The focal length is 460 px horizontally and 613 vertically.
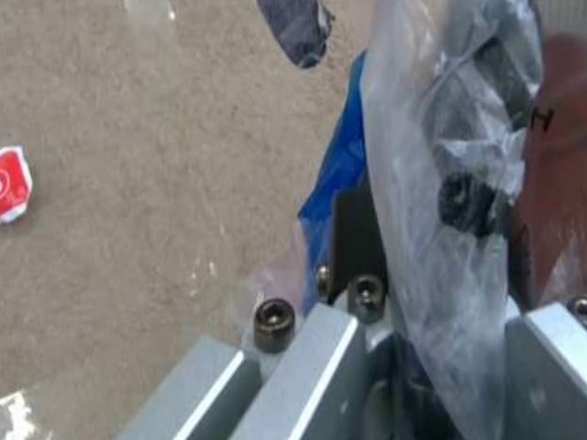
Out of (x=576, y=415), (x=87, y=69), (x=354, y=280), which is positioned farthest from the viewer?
(x=87, y=69)

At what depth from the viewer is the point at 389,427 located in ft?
0.32

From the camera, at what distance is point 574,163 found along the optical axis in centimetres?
20.5

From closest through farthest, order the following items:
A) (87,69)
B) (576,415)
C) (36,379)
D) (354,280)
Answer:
(576,415) → (354,280) → (36,379) → (87,69)

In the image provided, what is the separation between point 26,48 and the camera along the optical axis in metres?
0.42

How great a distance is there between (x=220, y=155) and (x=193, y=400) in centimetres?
37.6

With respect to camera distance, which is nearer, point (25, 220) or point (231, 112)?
point (25, 220)

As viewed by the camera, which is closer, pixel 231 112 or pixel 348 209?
pixel 348 209

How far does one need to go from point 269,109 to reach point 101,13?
0.17m

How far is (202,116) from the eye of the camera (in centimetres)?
44.8

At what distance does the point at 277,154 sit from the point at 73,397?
226 millimetres

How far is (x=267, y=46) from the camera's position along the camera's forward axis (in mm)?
481

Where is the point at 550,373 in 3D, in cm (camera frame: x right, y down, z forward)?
(4.4, 2.0, 7.5)

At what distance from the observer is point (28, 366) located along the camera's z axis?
1.224 ft

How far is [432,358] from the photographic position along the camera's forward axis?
8.9 cm

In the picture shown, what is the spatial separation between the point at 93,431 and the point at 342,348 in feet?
1.13

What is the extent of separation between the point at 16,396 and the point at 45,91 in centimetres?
18.6

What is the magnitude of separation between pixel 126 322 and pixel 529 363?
362 mm

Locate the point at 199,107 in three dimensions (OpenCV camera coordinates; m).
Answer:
(-0.088, -0.081, 0.449)

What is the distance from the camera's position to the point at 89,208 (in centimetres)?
40.7

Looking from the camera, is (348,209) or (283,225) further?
(283,225)

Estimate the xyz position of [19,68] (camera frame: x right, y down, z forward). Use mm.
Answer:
(-231, -98, 416)

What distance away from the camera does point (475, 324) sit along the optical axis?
0.286 ft
